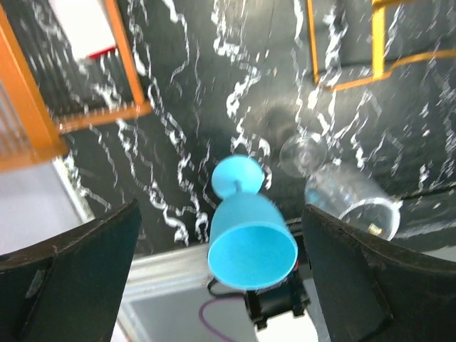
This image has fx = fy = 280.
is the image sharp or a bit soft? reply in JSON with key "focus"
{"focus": "a bit soft"}
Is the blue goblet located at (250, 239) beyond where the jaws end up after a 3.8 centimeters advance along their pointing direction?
yes
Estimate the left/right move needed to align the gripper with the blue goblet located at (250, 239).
Best guess: 3.2 centimeters to the right.
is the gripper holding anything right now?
It doesn't look like it has a grip on anything; the jaws are open with a light blue goblet between them.
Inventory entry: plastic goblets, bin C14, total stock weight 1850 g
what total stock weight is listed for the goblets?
The listed total stock weight is 1850 g.
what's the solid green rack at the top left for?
That rack is orange, not green.
